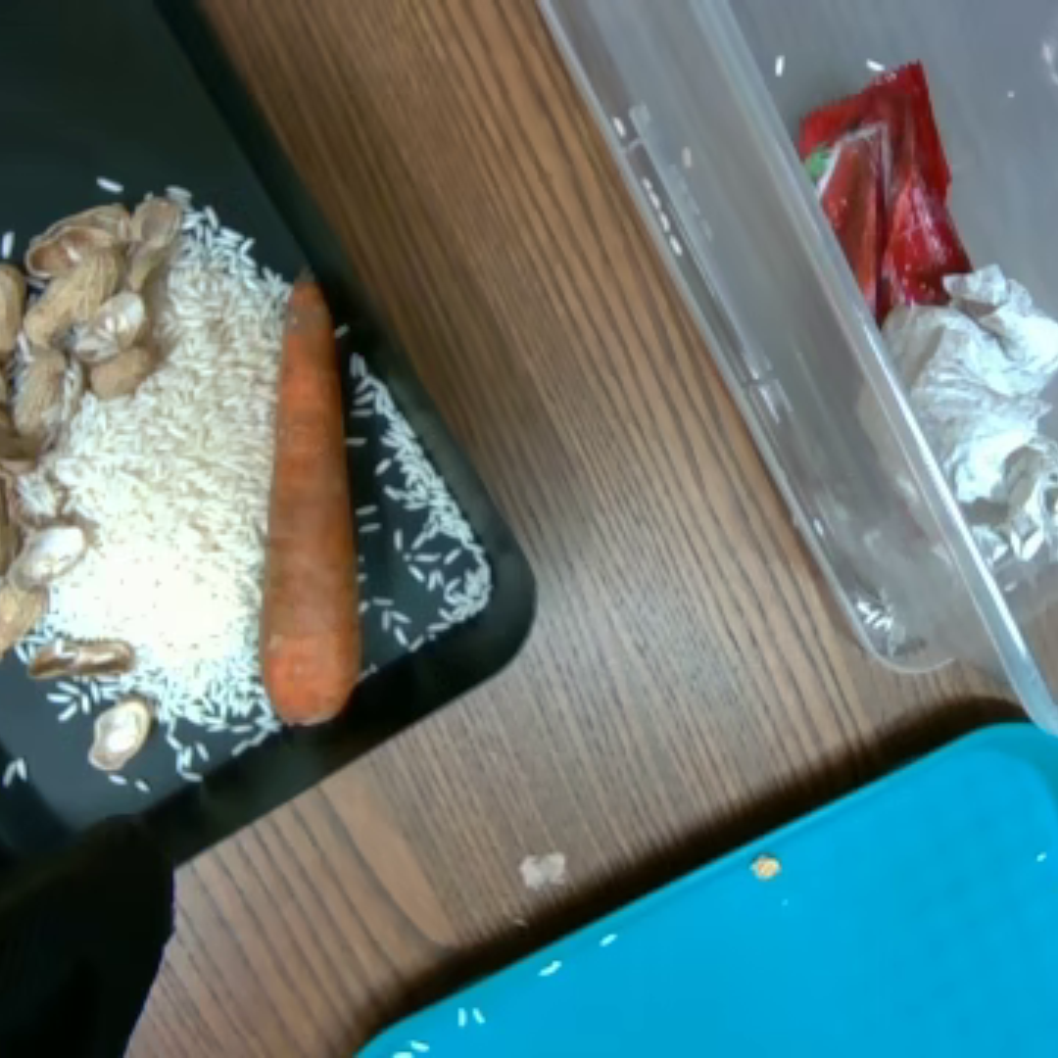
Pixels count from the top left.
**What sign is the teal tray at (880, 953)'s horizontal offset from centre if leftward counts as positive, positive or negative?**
negative

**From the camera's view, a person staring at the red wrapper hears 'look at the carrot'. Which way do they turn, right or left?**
left

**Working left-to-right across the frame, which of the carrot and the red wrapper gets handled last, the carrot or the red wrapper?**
the red wrapper

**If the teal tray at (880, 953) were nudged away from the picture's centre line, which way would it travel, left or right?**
right

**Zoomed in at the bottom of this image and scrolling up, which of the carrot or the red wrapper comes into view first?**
the carrot

